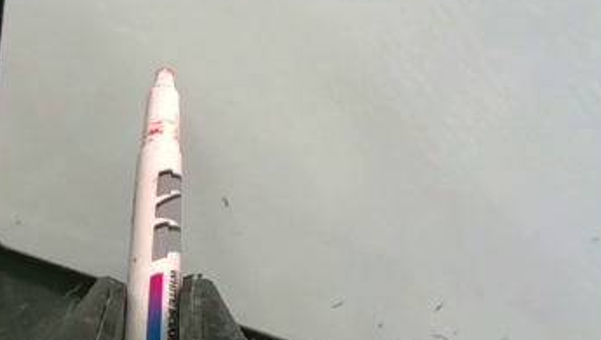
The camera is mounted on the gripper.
The z-distance from the camera to the white marker at column 155, row 232 is one hundred forty-two millimetres.
Judging by eye, the spot at pixel column 234, row 328 is one hundred thirteen millimetres from the camera.
Comparing the spot at pixel column 115, row 25 and the spot at pixel column 297, row 304, the smaller distance from the camera belongs to the spot at pixel column 115, row 25.
The spot at pixel column 471, row 28 has a depth from the camera of two hundred fifty millimetres.
Straight-line distance, the white marker at column 155, row 232 to the spot at pixel column 81, row 206: one hundred fifty-seven millimetres.
